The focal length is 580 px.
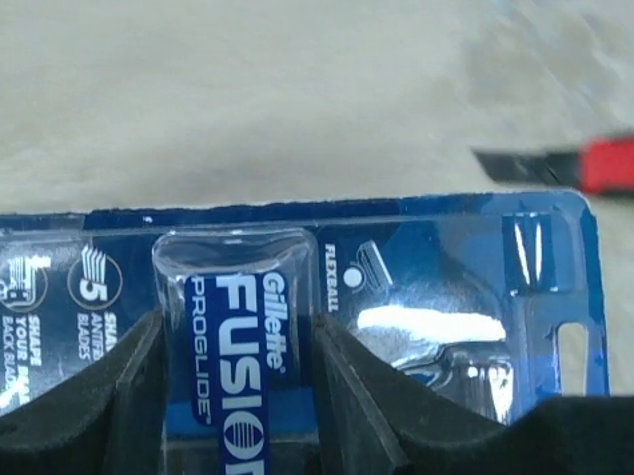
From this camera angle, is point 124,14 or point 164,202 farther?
point 124,14

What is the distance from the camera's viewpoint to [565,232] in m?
0.16

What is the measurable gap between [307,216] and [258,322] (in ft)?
0.12

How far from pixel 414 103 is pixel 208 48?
0.386 feet

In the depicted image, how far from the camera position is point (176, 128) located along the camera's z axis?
0.31 meters

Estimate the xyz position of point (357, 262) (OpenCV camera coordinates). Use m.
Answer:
(0.010, 0.006, 0.153)

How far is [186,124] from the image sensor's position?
309 mm

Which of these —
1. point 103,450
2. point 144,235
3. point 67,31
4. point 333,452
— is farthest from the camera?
point 67,31

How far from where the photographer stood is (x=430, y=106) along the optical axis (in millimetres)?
312

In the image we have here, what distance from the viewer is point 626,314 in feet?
0.95

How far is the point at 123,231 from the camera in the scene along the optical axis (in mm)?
152

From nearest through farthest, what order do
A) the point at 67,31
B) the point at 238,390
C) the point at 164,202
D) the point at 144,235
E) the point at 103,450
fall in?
1. the point at 103,450
2. the point at 238,390
3. the point at 144,235
4. the point at 164,202
5. the point at 67,31

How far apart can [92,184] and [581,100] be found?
10.27 inches

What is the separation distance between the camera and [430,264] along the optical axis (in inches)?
6.11

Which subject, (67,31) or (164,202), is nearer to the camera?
(164,202)

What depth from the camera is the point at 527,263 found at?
15.8 cm

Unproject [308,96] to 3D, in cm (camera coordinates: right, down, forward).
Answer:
(-0.5, -7.6, 31.3)

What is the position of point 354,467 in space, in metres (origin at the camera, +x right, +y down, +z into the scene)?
(0.005, 0.032, 0.084)

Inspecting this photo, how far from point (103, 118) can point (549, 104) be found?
239mm

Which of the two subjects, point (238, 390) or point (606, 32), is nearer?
point (238, 390)

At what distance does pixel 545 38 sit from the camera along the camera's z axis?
322 mm

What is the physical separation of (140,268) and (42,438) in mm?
88
